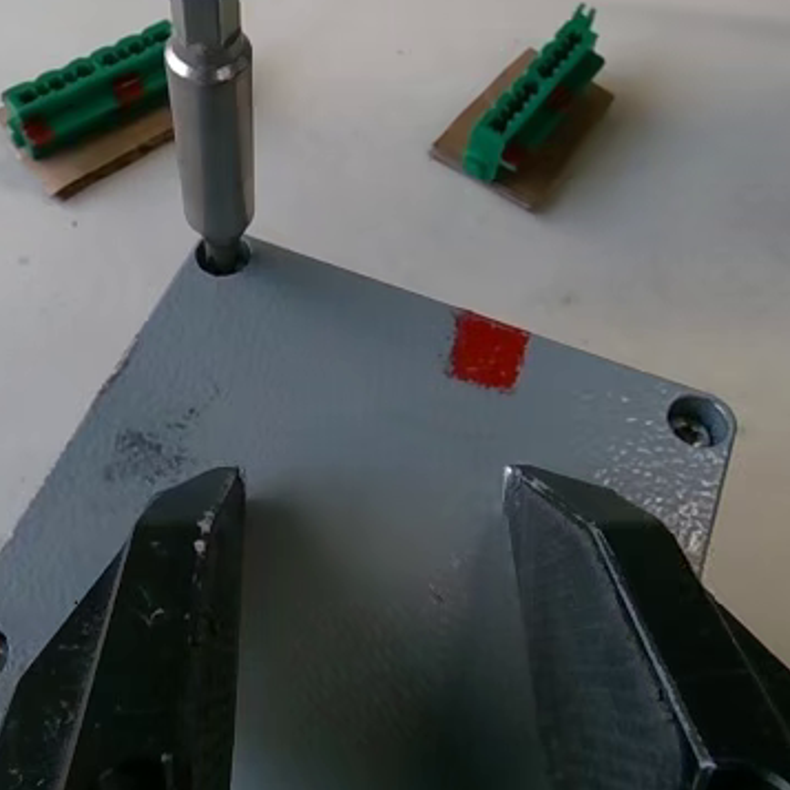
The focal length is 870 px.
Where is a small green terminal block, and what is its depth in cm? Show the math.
Pixel: (71, 105)
Endpoints: (81, 59), (111, 128)
Span in pixels = sqrt((111 - 81)^2 + (128 - 59)^2) = 75 px
Real span ≈ 1.6 cm
Depth = focal length * real span / span in pixels = 870 * 1.6 / 75 = 18.6 cm
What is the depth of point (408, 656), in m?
0.095
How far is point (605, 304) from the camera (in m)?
0.181
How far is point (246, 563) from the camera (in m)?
0.099
